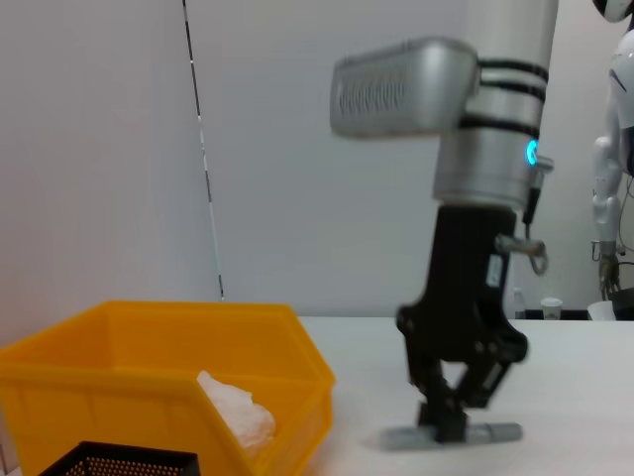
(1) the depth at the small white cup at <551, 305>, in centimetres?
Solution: 232.8 cm.
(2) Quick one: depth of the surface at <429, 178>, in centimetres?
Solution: 74.9 cm.
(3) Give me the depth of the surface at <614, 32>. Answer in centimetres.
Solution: 208.2 cm.
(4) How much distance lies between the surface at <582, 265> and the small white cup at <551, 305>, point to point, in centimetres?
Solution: 19.7 cm.
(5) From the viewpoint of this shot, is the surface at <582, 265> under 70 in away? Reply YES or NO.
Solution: NO.
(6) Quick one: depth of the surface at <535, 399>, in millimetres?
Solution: 536 mm.
